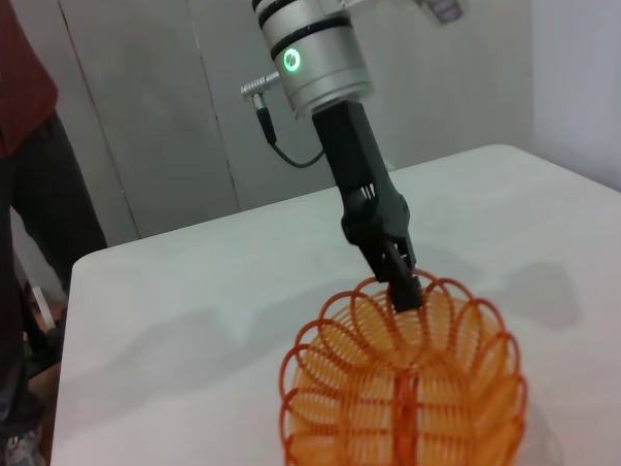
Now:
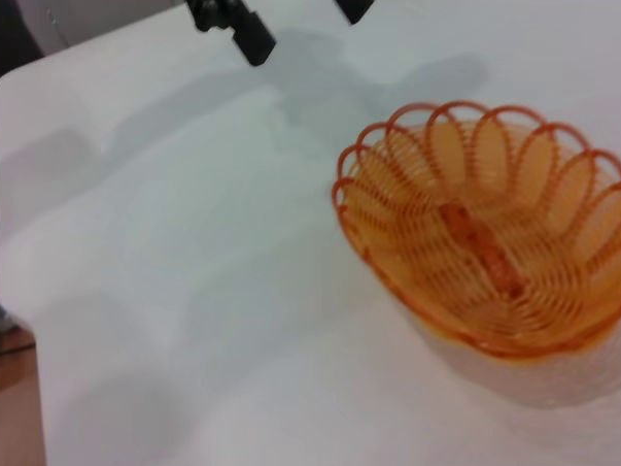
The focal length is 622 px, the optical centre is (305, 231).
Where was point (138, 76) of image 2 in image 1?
[208, 272]
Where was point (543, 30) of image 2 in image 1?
[589, 275]
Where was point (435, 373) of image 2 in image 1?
out of view
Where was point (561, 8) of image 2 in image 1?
[606, 256]
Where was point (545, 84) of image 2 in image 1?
[594, 328]
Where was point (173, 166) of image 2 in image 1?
[233, 365]
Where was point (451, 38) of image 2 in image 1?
[502, 271]
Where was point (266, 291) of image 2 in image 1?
out of view
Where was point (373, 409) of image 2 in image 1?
out of view
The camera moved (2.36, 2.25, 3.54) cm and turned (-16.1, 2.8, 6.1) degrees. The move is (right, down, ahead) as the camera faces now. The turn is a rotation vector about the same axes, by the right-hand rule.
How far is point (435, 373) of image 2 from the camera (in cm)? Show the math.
In image 1: out of view, so can't triangulate
Depth by eye: about 31.9 cm
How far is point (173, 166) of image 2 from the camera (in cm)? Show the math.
In image 1: (233, 365)
Lens distortion: small
Corrected for the turn = (233, 365) rotated by (16.1, -2.8, -6.1) degrees = (209, 197)
Shift in x = 209 - 173 = 36 px
Pixels from centre = 209 - 305 = -96 px
Depth = (focal length * move right - pixels from centre * move ahead) / shift = (622 * 2.36 - (-96) * 3.54) / 36 = (1467.92 - (-339.84)) / 36 = 1807.76 / 36 = 50.2 cm
